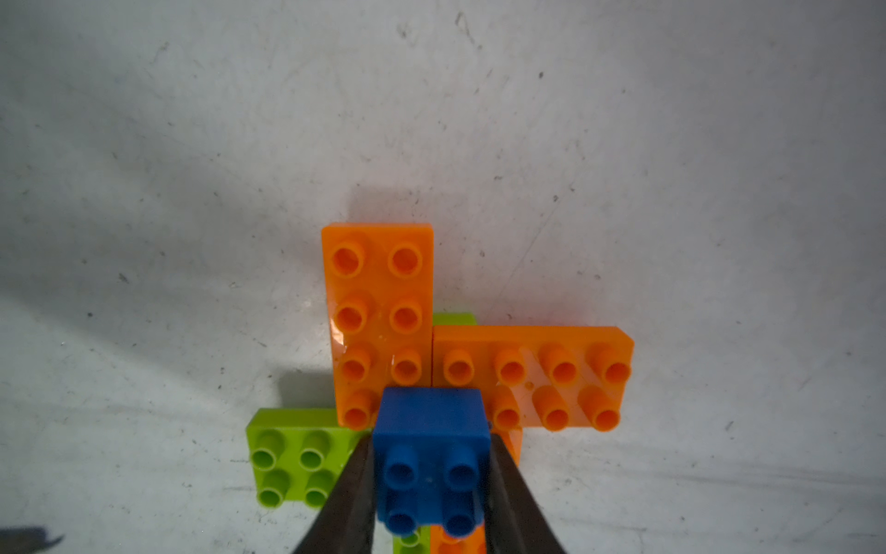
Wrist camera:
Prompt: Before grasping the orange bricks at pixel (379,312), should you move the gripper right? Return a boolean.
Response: false

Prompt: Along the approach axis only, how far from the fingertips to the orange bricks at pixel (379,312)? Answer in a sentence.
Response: Projected onto the approach axis, the distance from the fingertips to the orange bricks at pixel (379,312) comes to 1.5 centimetres.

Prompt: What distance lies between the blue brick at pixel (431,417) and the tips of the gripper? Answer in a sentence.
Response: The separation between the fingertips and the blue brick at pixel (431,417) measures 1.7 centimetres.

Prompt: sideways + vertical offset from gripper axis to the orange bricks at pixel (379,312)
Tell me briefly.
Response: You'd move 1.7 centimetres left and 3.8 centimetres up.

